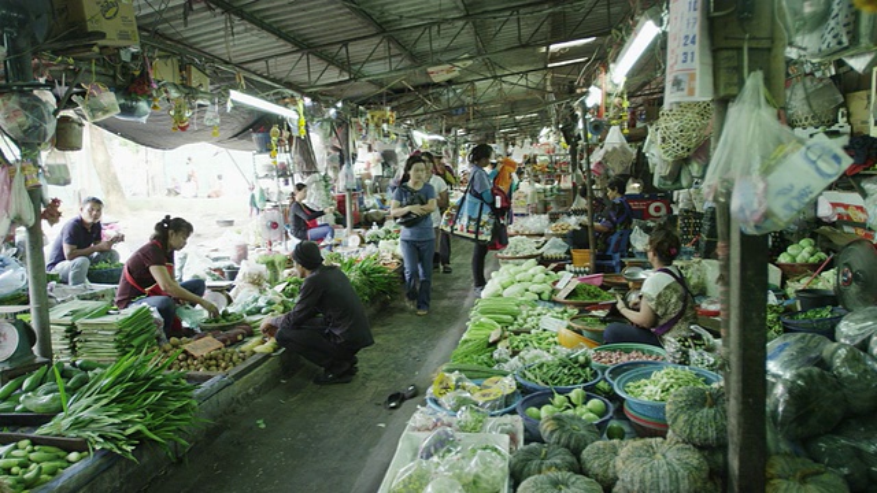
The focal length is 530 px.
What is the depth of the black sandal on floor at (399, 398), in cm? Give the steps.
Edge pixels: (385, 406), (416, 386)
Physical size ~ 33.4 cm
Size in the image = sqrt((416 - 385)**2 + (406 - 386)**2) = 37 px
Distance = focal length * physical size / size in the image = 530 * 33.4 / 37 = 478.4 cm
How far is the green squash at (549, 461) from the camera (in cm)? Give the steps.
Edge pixels: (509, 470), (576, 457)
Physical size ~ 29.1 cm
Size in the image = sqrt((576 - 509)**2 + (470 - 457)**2) = 68 px
Distance = focal length * physical size / size in the image = 530 * 29.1 / 68 = 226.8 cm
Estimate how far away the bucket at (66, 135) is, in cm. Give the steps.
Edge pixels: (67, 115), (67, 151)
Physical size ~ 30.6 cm
Size in the image = 151 - 115 = 36 px
Distance = focal length * physical size / size in the image = 530 * 30.6 / 36 = 450.5 cm
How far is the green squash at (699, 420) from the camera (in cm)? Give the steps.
Edge pixels: (696, 386), (696, 446)
Physical size ~ 23.9 cm
Size in the image = 446 - 386 = 60 px
Distance = focal length * physical size / size in the image = 530 * 23.9 / 60 = 211.1 cm
